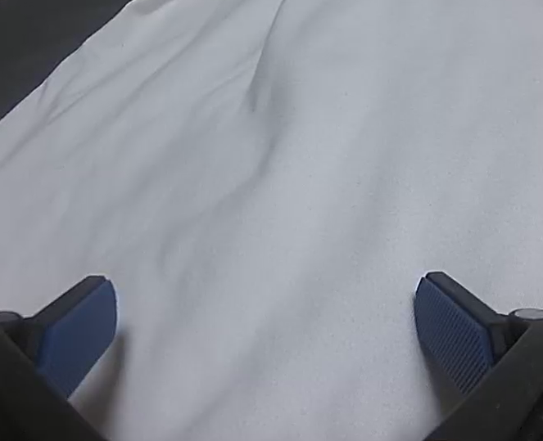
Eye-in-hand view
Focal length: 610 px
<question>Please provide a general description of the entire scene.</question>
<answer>A wrinkled white cloth covers most of the view, with a dark surface visible in the upper left corner. Two dark gripper fingers with blue pads extend inward from the lower left and lower right. No other distinct objects are apparent.</answer>
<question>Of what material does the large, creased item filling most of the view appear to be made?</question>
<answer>It appears to be made of woven or knitted fabric.</answer>
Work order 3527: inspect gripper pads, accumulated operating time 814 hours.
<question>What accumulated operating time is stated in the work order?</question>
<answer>814 hours</answer>
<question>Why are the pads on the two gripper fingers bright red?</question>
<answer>They are blue, not red.</answer>
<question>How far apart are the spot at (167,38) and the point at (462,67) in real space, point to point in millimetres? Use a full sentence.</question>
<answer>Going straight from the spot at (167,38) to the point at (462,67) covers 144 mm.</answer>
